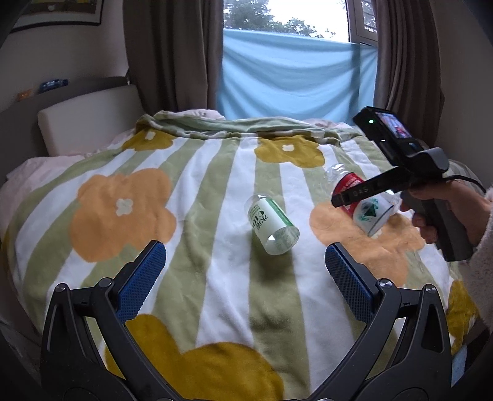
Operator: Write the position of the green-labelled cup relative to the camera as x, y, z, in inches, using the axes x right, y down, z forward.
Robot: (1.5, 2.2, 11.3)
